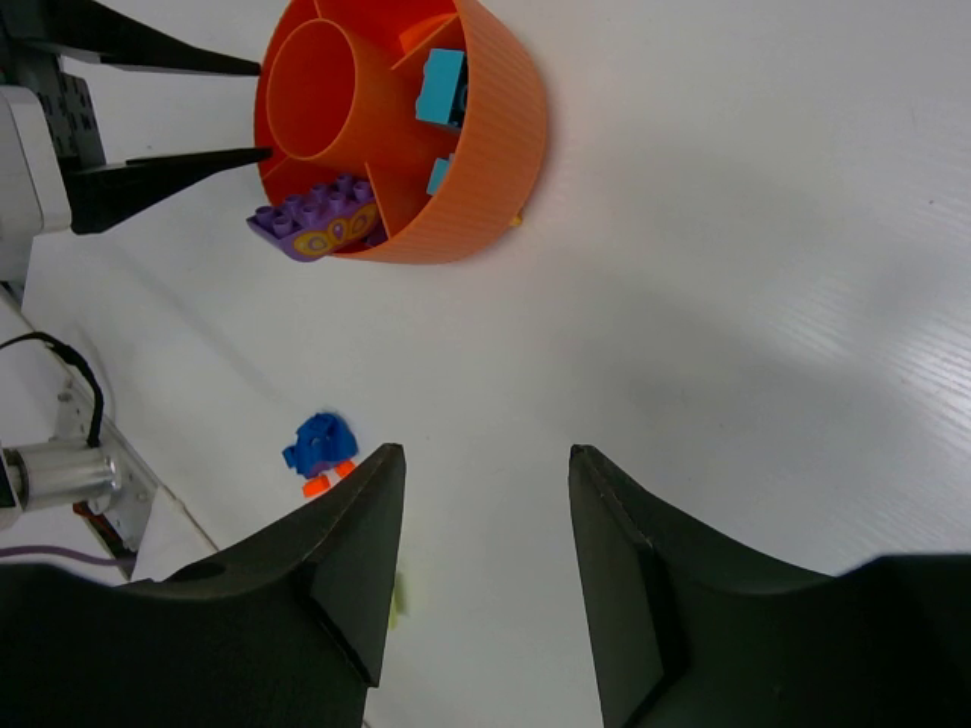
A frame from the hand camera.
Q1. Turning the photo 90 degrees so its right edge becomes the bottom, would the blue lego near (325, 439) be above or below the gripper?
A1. above

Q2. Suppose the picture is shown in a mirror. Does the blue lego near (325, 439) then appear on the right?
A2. yes

